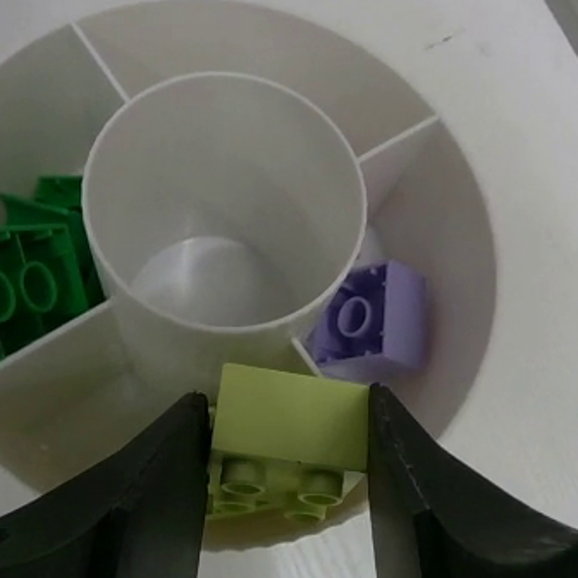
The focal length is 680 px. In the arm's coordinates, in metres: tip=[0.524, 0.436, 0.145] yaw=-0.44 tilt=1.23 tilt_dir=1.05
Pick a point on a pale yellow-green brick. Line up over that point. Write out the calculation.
Pale yellow-green brick: at (288, 411)
Spot straight below the gripper: (289, 405)
Error right in the image ≈ -0.003 m
Error up in the image ≈ -0.004 m
Image right, in the arm's axes = (cos(yaw), sin(yaw)) = (cos(-0.44), sin(-0.44)) = (0.905, -0.426)
Image up, in the arm's axes = (-sin(yaw), cos(yaw)) = (0.426, 0.905)
Move = error right × image right + error up × image up = -0.003 × (0.905, -0.426) + (-0.004) × (0.426, 0.905) = (-0.004, -0.002) m
Target = tip + move = (0.524, 0.436) + (-0.004, -0.002) = (0.520, 0.434) m
Length of the move = √((-0.004)² + (-0.002)²) = 0.004 m
Already lined up (within 0.02 m)? 0.004 < 0.02, so yes
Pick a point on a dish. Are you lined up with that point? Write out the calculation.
Dish: at (458, 202)
Spot straight below the gripper: (289, 405)
Error right in the image ≈ 0.052 m
Error up in the image ≈ 0.065 m
Image right, in the arm's axes = (cos(yaw), sin(yaw)) = (cos(-0.44), sin(-0.44)) = (0.905, -0.426)
Image up, in the arm's axes = (-sin(yaw), cos(yaw)) = (0.426, 0.905)
Move = error right × image right + error up × image up = 0.052 × (0.905, -0.426) + 0.065 × (0.426, 0.905) = (0.075, 0.037) m
Target = tip + move = (0.524, 0.436) + (0.075, 0.037) = (0.599, 0.473) m
Length of the move = √(0.075² + 0.037²) = 0.084 m
Lined up (within 0.02 m)? 0.084 ≥ 0.02, so no
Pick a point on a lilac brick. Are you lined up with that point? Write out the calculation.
Lilac brick: at (370, 319)
Spot straight below the gripper: (289, 405)
Error right in the image ≈ 0.034 m
Error up in the image ≈ 0.039 m
Image right, in the arm's axes = (cos(yaw), sin(yaw)) = (cos(-0.44), sin(-0.44)) = (0.905, -0.426)
Image up, in the arm's axes = (-sin(yaw), cos(yaw)) = (0.426, 0.905)
Move = error right × image right + error up × image up = 0.034 × (0.905, -0.426) + 0.039 × (0.426, 0.905) = (0.047, 0.021) m
Target = tip + move = (0.524, 0.436) + (0.047, 0.021) = (0.571, 0.457) m
Length of the move = √(0.047² + 0.021²) = 0.051 m
Lined up (within 0.02 m)? 0.051 ≥ 0.02, so no
